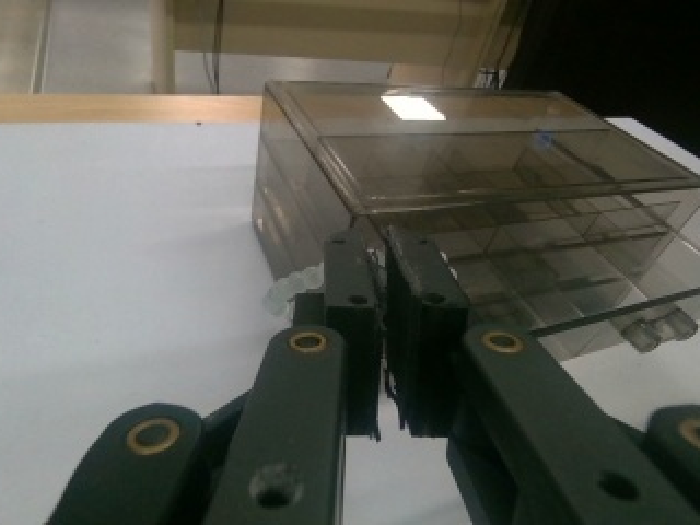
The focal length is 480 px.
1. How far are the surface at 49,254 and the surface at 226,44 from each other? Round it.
~52 in
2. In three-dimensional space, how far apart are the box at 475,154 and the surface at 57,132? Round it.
~13 in
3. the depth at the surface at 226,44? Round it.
~56 in
